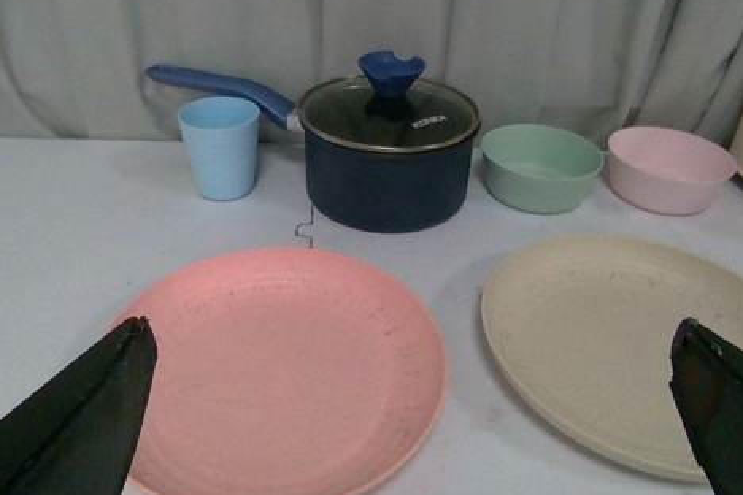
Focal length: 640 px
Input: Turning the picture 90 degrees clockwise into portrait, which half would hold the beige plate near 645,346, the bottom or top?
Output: Bottom
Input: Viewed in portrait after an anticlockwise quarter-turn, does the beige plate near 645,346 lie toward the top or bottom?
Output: Top
